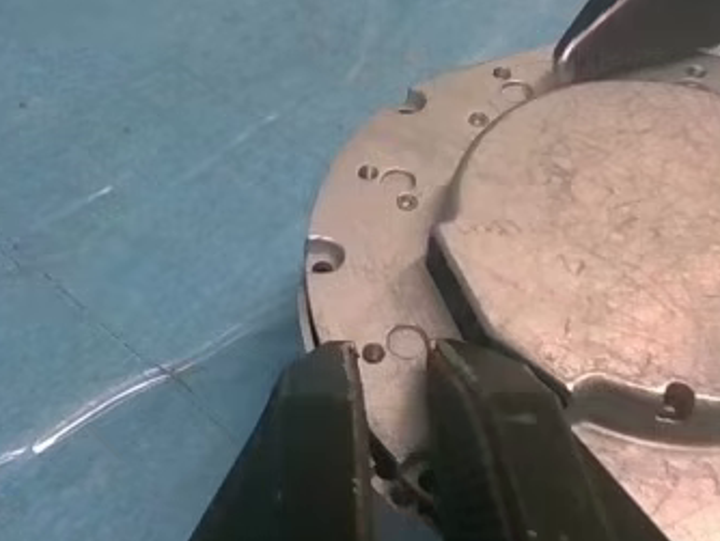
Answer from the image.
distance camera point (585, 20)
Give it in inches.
approx. 5.4 in
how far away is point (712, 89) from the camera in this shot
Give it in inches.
approx. 5.4 in
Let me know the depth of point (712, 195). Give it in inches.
approx. 4.6 in
